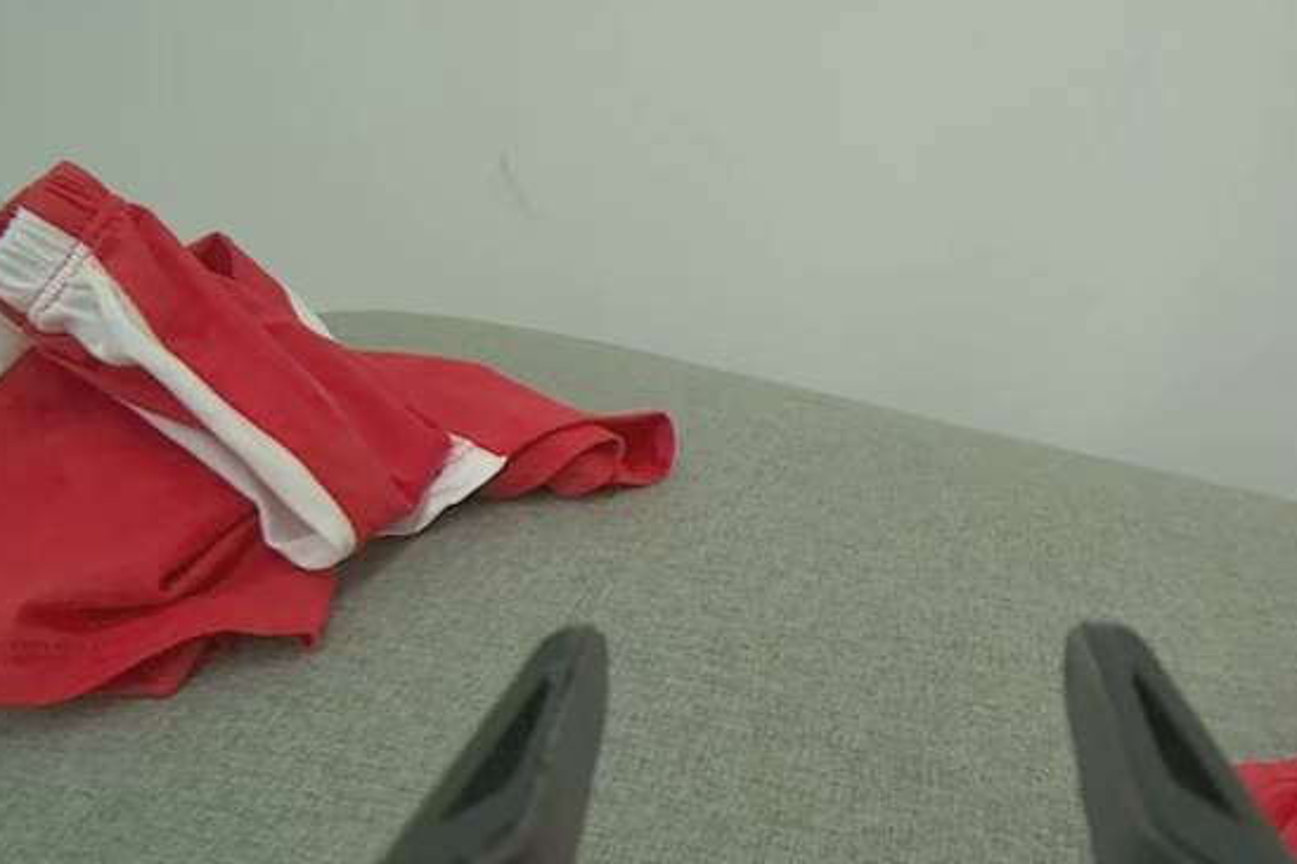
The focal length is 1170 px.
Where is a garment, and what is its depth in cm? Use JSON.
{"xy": [79, 493], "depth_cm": 25.6}
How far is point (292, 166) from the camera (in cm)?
61.7
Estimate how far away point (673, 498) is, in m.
0.349
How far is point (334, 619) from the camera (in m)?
0.275
